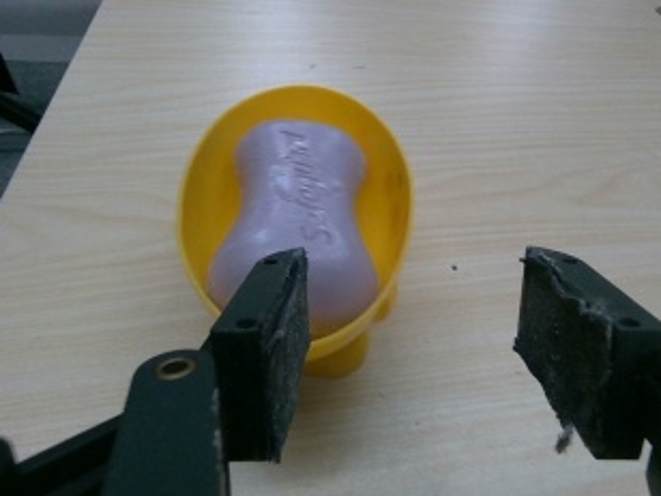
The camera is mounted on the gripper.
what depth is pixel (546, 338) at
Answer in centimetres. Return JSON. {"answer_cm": 8.7}
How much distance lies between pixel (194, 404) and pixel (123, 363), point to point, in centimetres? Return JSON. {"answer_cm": 12.8}
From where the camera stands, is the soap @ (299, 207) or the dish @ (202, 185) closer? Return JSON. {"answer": "soap"}
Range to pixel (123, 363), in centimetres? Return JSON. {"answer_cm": 17.4}
